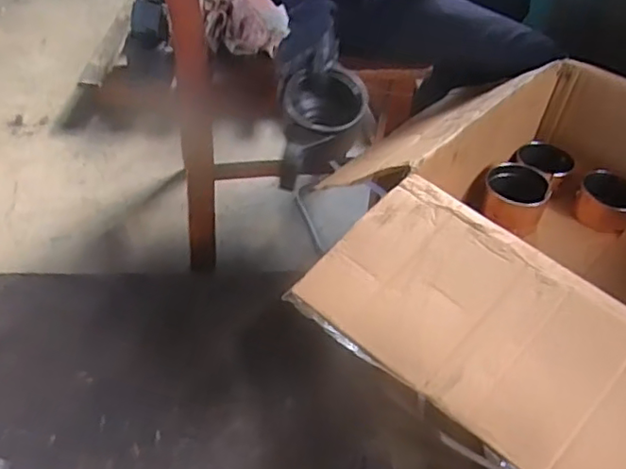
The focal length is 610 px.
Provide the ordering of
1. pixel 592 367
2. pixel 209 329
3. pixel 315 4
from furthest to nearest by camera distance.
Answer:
pixel 209 329, pixel 315 4, pixel 592 367

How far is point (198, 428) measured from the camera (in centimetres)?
88.1

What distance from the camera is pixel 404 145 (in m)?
1.030

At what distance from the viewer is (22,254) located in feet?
4.329

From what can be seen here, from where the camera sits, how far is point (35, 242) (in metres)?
1.342

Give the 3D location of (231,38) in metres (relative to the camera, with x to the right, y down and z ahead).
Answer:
(-0.145, -0.351, 1.096)

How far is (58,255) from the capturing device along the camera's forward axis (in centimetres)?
132.8

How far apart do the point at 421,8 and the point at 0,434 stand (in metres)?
0.948

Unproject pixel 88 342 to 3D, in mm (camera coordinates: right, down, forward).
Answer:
(-360, 172, 977)

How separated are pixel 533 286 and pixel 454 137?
29.4 cm

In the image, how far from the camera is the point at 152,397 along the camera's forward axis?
90.9 centimetres

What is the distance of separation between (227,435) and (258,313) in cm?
24.3

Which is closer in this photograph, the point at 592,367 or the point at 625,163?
the point at 592,367

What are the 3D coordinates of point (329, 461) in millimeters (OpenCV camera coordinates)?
(24, 316, 844)

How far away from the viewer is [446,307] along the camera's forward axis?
0.698 m

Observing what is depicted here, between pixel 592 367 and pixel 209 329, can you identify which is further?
pixel 209 329

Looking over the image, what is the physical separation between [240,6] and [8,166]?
847 millimetres

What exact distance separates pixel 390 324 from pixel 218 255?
730 mm

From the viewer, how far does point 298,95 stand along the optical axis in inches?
35.39

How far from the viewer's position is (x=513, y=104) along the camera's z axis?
1036mm

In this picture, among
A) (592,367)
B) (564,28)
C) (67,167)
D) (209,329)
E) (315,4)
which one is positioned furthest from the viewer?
(67,167)

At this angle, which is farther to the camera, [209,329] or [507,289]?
[209,329]

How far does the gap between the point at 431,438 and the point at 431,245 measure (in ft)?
1.356
